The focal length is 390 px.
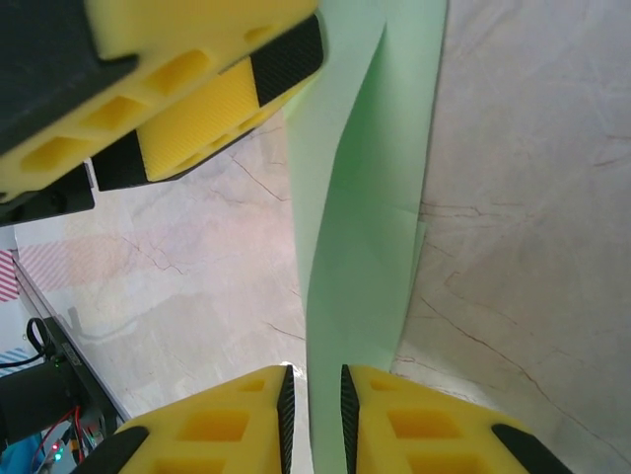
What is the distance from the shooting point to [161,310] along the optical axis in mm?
221

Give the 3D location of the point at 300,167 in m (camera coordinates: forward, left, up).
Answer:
(0.123, 0.003, 0.023)

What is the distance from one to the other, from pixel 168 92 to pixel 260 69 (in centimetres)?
4.9

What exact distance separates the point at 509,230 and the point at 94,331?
0.351 meters

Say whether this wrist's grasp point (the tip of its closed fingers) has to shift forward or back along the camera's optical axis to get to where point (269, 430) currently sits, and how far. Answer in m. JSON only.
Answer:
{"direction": "back", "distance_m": 0.030}

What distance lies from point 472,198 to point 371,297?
0.041 meters

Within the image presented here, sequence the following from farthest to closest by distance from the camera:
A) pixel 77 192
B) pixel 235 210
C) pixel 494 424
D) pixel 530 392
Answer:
1. pixel 235 210
2. pixel 77 192
3. pixel 530 392
4. pixel 494 424

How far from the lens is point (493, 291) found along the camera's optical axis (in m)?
0.087

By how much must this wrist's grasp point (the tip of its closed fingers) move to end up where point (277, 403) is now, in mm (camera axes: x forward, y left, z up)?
(-20, 8, 4)

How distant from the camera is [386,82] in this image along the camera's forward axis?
0.316 ft

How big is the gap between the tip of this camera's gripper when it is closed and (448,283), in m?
0.040

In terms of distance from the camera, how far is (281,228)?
0.135 metres

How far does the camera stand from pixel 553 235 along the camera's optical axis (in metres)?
0.077

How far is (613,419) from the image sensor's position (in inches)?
2.95

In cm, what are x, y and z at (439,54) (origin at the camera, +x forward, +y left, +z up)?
(8.6, -2.9, 4.1)

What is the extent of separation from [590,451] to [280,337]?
9.6 centimetres

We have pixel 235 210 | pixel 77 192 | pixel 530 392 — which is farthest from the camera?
pixel 235 210

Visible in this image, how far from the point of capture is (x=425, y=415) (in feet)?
0.227

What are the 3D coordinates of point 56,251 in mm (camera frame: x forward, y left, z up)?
(382, 253, -13)

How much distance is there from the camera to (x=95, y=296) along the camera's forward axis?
0.312m

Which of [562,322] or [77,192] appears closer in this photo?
[562,322]

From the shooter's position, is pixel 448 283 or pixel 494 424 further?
pixel 448 283

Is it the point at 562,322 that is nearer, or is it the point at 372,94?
the point at 562,322

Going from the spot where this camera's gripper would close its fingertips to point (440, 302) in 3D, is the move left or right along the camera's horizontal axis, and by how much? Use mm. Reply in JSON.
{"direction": "right", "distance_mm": 31}

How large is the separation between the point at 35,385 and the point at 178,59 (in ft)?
1.356

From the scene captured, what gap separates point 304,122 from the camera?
118 millimetres

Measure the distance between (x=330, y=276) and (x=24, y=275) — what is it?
60.0 centimetres
